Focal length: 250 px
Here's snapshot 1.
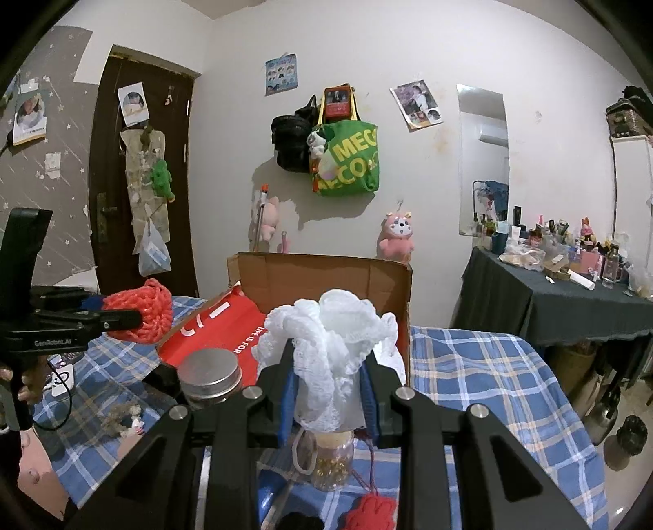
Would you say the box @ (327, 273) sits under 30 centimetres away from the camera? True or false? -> false
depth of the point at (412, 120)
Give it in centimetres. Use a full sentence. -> From the viewpoint of this photo, the point at (412, 120) is 103.7 centimetres away.
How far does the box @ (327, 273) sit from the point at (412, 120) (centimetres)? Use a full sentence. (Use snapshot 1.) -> The real-world distance between the point at (412, 120) and the box @ (327, 273) is approximately 109.2 centimetres.
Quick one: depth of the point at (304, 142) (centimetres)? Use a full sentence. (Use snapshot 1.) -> Looking through the camera, the point at (304, 142) is about 104.9 centimetres away.
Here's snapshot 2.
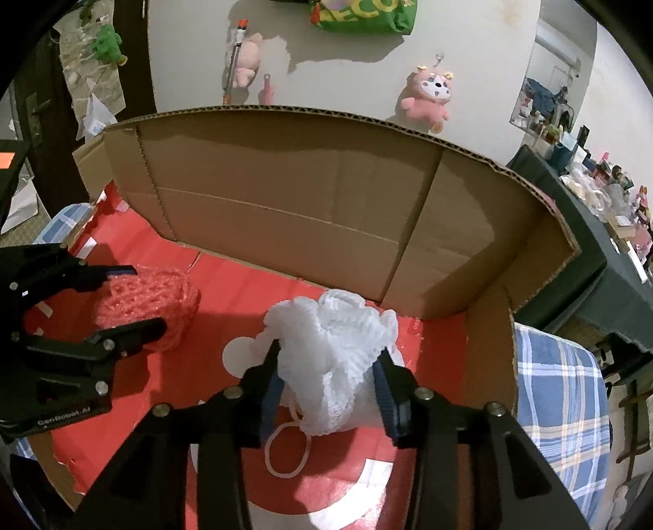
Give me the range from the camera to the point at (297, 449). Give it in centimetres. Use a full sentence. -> From the viewpoint of this photo, the point at (297, 449) is 13.3 centimetres away.
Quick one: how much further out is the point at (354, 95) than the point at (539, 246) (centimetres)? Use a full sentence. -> The point at (354, 95) is more remote from the camera than the point at (539, 246) by 65.8 centimetres.
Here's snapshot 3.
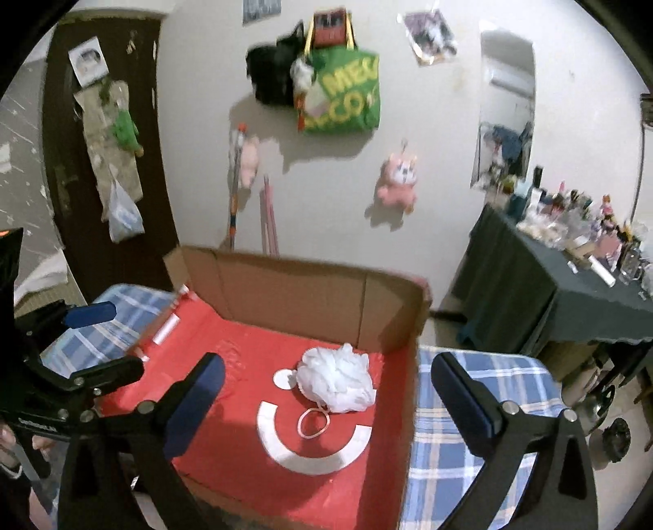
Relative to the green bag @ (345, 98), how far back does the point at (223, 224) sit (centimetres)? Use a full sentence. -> In this image, the point at (223, 224) is behind the green bag @ (345, 98) by roughly 63.4 centimetres.
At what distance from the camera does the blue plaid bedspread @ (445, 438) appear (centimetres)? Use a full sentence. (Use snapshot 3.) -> The depth of the blue plaid bedspread @ (445, 438) is 23.4 centimetres.
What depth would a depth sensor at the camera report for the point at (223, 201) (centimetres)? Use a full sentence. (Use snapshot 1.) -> The camera is separated from the point at (223, 201) by 144.7 centimetres.
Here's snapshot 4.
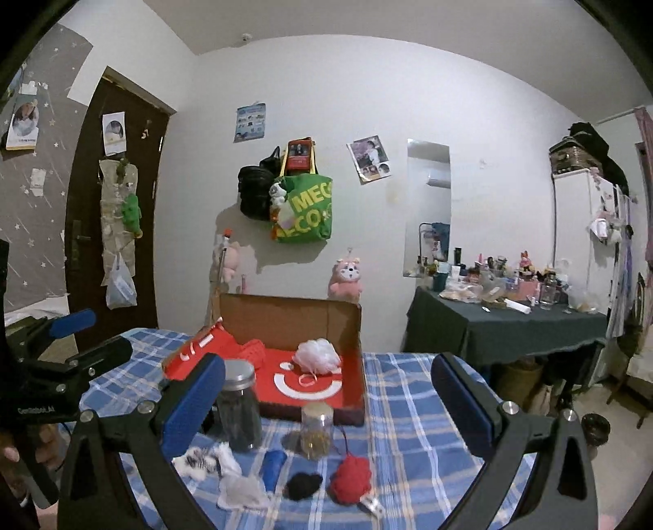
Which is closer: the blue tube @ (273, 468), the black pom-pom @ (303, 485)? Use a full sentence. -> Comparing the blue tube @ (273, 468) with the black pom-pom @ (303, 485), the nearer to the camera is the black pom-pom.
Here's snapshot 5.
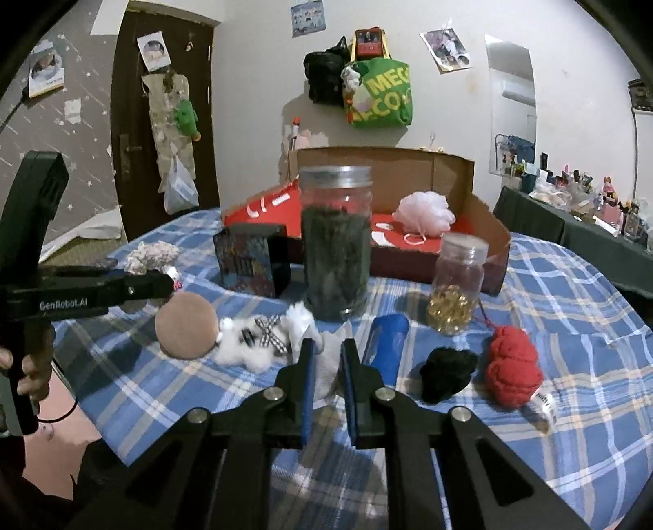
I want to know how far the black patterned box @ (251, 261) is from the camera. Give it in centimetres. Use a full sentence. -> The camera is separated from the black patterned box @ (251, 261) by 23.2 centimetres.
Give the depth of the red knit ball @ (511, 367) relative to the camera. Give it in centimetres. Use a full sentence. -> The z-distance from the camera to the red knit ball @ (511, 367) is 12.4 centimetres.
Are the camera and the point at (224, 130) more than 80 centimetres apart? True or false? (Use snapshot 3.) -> true
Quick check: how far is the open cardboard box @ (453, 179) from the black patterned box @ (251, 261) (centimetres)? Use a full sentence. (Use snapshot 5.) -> The 3D distance between the open cardboard box @ (453, 179) and the black patterned box @ (251, 261) comes to 39.2 centimetres.
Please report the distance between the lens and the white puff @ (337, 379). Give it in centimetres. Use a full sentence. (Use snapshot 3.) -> The distance from the camera to the white puff @ (337, 379) is 24.4 centimetres.
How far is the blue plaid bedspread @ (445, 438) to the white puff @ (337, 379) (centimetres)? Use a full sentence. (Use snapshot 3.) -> In the real scene, the blue plaid bedspread @ (445, 438) and the white puff @ (337, 379) are separated by 15.9 centimetres, point to point.
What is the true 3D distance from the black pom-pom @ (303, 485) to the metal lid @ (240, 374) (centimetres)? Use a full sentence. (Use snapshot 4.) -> The real-world distance between the black pom-pom @ (303, 485) and the metal lid @ (240, 374) is approximately 14.7 centimetres.
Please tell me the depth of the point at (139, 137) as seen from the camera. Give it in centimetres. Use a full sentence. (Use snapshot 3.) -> The distance from the camera to the point at (139, 137) is 93.7 centimetres.
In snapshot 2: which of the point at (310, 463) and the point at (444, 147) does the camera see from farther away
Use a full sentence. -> Between the point at (310, 463) and the point at (444, 147), the object deeper in the scene is the point at (310, 463).
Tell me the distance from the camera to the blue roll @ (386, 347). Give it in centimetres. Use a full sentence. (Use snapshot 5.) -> In camera coordinates, the blue roll @ (386, 347) has a depth of 16.8 centimetres.
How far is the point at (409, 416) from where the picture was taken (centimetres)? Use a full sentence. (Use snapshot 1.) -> The range from the camera to the point at (409, 416) is 6.6 centimetres.
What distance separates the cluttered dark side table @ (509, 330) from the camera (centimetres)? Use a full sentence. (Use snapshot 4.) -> The estimated depth of the cluttered dark side table @ (509, 330) from the camera is 78.8 centimetres.
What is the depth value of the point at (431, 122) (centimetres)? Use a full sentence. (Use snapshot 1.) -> The point at (431, 122) sits 101.4 centimetres from the camera.
